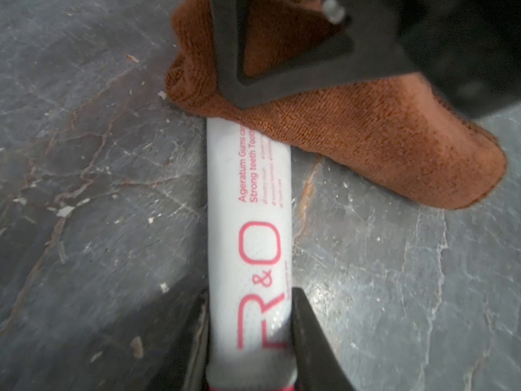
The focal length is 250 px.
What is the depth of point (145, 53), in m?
0.13
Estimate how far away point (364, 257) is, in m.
0.13
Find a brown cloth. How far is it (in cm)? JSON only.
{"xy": [381, 126], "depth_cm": 10.0}
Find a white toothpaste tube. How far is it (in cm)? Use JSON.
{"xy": [252, 361], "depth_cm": 7.1}
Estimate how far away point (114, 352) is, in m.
0.09
